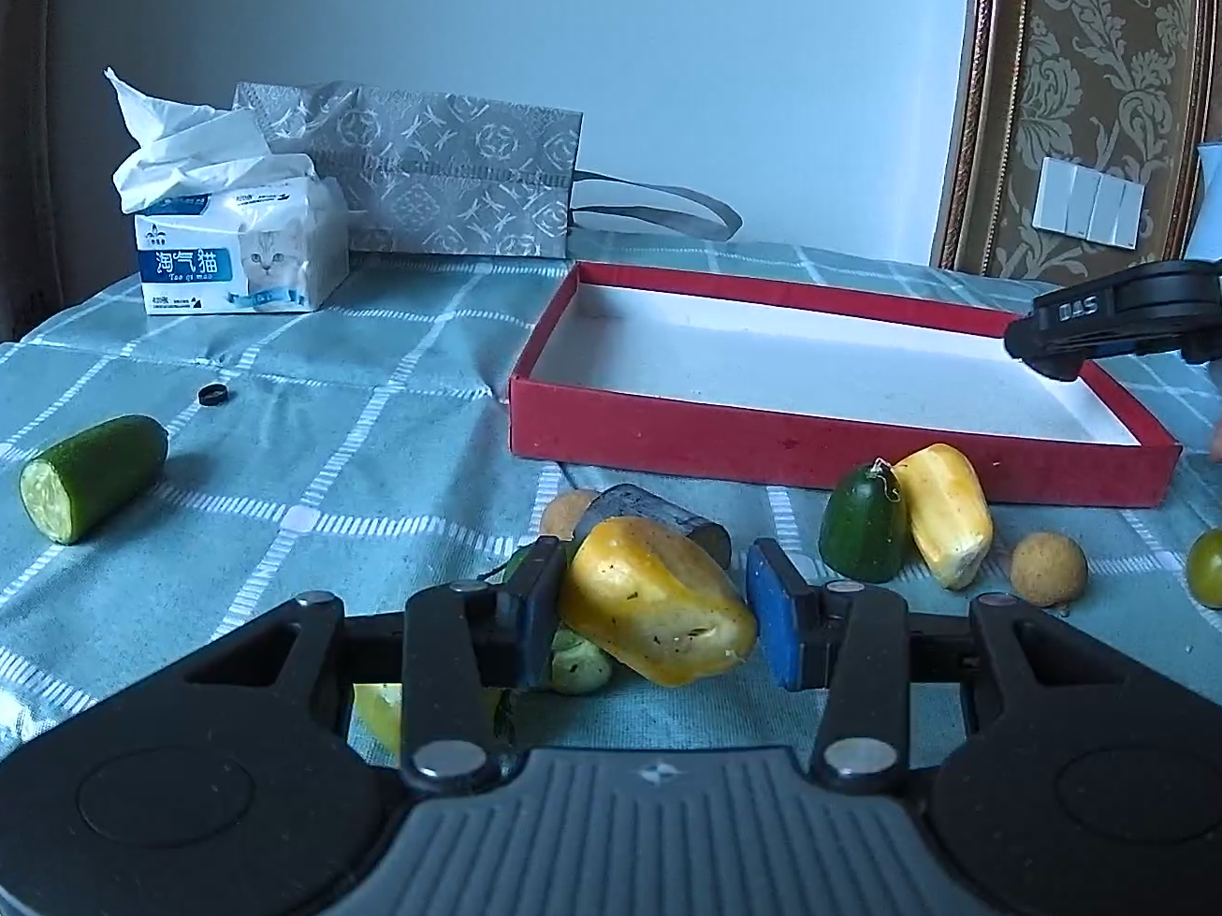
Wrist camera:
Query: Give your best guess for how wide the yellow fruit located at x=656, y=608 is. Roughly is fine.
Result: 40 mm.
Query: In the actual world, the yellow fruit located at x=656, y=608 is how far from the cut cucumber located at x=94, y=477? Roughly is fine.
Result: 210 mm.
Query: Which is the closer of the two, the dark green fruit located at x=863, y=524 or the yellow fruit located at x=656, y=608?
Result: The yellow fruit.
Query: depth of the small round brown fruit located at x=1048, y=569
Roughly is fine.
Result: 210 mm.
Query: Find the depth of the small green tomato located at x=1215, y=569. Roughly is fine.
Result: 206 mm.
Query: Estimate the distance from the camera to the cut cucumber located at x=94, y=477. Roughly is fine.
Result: 189 mm.
